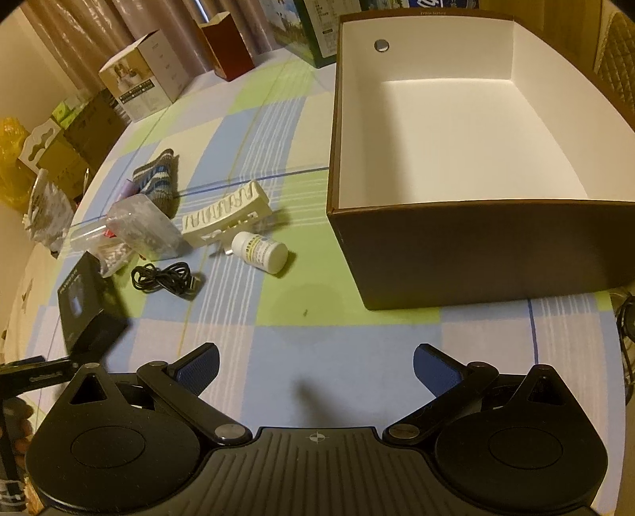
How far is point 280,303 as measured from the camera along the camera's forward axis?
0.244m

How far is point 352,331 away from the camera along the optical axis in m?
0.216

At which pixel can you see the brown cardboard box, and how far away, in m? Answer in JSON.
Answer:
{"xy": [476, 254], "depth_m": 0.135}

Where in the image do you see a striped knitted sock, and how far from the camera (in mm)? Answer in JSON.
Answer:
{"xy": [159, 183], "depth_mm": 349}

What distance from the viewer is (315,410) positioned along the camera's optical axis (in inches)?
7.70

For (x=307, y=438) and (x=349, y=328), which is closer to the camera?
(x=307, y=438)

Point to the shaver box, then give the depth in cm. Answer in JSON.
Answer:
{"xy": [85, 306], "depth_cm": 25.2}

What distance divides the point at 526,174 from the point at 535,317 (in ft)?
0.492

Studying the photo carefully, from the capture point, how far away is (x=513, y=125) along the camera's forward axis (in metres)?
0.264

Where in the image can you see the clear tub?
(147,228)

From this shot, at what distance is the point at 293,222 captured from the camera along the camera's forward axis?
28.3 cm

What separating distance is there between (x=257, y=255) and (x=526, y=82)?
1.354 ft

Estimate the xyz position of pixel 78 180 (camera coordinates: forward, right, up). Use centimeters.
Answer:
(92.4, -101.6, 40.5)

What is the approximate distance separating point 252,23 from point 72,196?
1064 mm

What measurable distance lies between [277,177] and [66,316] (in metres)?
0.303

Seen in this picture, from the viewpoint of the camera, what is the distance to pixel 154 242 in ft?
0.916

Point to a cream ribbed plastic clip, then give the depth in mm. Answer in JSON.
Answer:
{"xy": [226, 210], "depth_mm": 256}

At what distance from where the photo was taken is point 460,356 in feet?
0.605

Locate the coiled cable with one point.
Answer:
[167,280]

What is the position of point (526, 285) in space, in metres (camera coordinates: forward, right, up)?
(0.163, 0.141, -0.007)

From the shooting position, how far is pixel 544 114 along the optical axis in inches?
9.69

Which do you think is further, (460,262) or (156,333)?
(156,333)

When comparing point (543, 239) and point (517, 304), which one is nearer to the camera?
point (543, 239)
